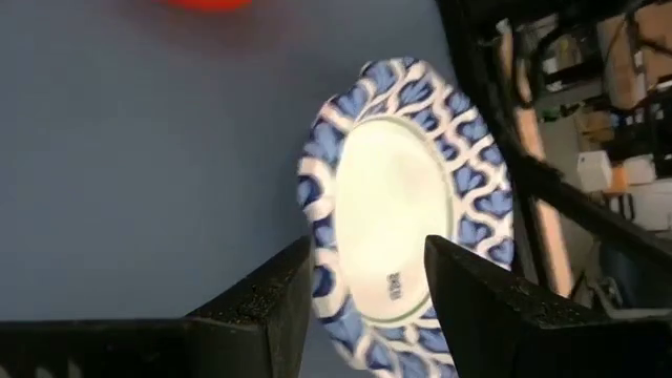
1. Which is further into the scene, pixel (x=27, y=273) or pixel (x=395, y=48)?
pixel (x=395, y=48)
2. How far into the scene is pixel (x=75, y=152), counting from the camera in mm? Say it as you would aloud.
one hundred twenty-seven millimetres
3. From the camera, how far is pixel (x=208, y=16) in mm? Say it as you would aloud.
one hundred sixty-nine millimetres
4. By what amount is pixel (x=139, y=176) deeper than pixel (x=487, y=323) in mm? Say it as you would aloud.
seventy millimetres
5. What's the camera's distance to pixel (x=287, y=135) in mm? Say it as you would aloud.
one hundred ninety millimetres
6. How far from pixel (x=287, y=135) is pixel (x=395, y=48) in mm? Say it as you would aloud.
one hundred thirty-four millimetres
